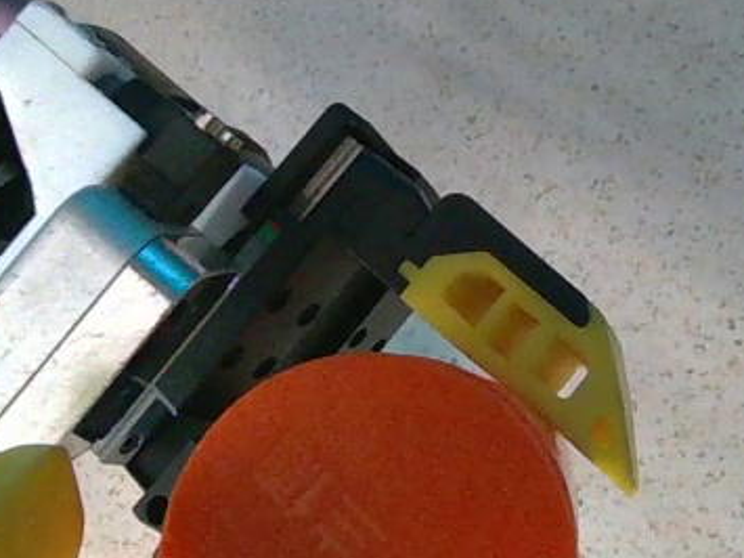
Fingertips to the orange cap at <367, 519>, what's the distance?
The orange cap at <367, 519> is 0.008 m away.
